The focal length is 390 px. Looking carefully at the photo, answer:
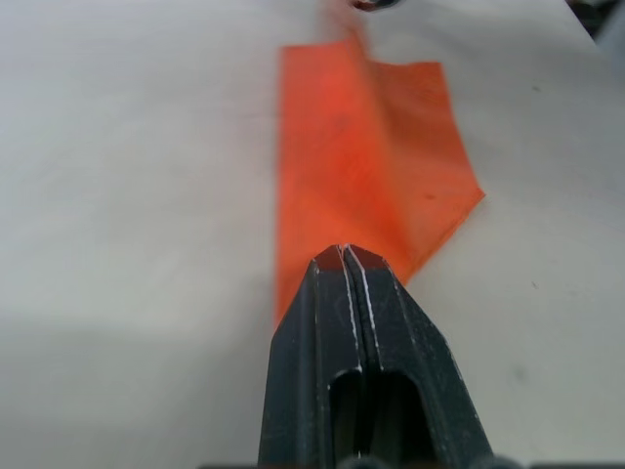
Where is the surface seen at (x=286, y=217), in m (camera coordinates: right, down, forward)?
(-0.008, -0.005, 0.118)

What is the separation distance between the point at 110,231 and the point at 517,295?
0.123m

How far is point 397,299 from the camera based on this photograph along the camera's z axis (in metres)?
0.070

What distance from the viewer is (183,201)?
119 mm

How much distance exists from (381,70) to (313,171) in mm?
79

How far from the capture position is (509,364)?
0.104m

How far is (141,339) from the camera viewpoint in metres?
0.094

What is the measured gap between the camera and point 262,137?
142mm

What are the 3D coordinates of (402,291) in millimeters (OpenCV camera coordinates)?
(17, 11, 73)

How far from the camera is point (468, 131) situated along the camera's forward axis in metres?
0.166

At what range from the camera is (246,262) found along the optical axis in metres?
0.110

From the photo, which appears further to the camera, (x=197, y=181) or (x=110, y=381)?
(x=197, y=181)

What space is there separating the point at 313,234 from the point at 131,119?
80 millimetres

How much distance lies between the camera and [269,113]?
150 mm

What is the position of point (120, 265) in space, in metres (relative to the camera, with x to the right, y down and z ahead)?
(-0.052, 0.009, 0.104)

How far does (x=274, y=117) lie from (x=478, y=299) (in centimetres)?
9.7

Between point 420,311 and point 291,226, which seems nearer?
point 420,311

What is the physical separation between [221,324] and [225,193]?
4.4 centimetres

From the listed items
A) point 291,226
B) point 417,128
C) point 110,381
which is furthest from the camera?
point 417,128

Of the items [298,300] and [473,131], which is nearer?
[298,300]

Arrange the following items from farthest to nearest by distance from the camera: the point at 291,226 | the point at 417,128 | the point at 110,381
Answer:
the point at 417,128
the point at 291,226
the point at 110,381

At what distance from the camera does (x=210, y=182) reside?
4.93 inches
